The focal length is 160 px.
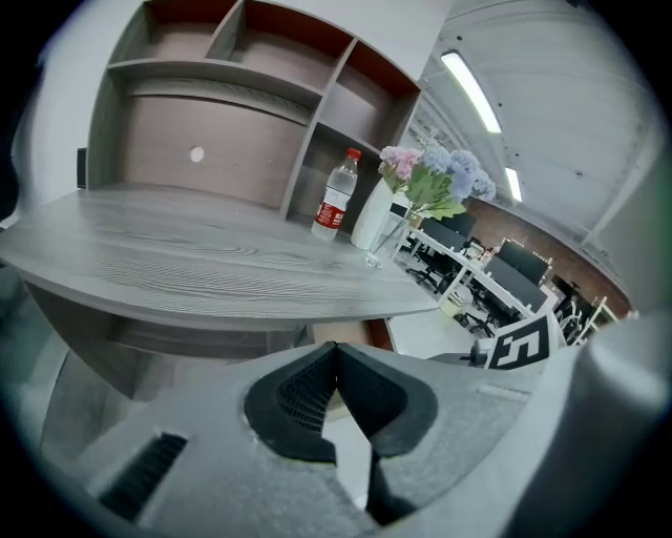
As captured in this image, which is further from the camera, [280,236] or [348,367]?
[280,236]

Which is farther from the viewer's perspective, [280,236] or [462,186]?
[280,236]

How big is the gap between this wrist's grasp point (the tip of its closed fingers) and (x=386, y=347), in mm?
261

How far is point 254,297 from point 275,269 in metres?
0.065

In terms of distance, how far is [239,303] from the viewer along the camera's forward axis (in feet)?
0.478

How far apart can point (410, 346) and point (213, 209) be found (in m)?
1.616

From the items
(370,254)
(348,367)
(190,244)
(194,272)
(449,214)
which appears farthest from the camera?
(370,254)

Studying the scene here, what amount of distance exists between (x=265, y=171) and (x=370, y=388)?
55.4 cm

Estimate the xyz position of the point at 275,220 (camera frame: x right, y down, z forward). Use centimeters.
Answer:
(-15.7, -12.0, 38.5)

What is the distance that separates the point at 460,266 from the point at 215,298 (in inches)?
122.68

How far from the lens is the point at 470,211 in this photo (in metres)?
4.146

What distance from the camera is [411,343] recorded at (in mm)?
1322

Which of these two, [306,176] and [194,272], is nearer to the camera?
[194,272]

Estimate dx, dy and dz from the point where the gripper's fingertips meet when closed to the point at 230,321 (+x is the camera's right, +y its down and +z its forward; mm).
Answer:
(-109, -1, 20)

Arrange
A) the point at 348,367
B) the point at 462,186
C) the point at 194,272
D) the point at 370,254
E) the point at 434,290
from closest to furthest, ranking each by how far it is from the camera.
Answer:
the point at 348,367, the point at 194,272, the point at 462,186, the point at 370,254, the point at 434,290

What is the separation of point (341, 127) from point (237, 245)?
0.483 meters

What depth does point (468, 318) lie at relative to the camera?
6.927ft

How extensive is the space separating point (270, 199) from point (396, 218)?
394 millimetres

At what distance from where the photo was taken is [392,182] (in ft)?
1.196

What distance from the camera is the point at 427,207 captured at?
27.6 centimetres

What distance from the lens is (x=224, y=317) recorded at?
0.126 meters

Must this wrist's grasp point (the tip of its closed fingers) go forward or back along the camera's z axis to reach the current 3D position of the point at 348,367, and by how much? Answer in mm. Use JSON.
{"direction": "back", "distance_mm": 22}

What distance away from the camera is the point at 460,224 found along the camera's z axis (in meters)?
1.986

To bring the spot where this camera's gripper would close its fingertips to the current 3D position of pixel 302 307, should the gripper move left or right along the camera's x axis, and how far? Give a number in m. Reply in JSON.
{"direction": "left", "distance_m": 0.047}

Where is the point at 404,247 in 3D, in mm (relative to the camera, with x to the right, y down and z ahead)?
(1759, -492, 3886)

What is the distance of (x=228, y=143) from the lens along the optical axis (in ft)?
1.099

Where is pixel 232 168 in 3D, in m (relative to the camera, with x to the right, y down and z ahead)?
(-0.311, -0.293, 0.381)
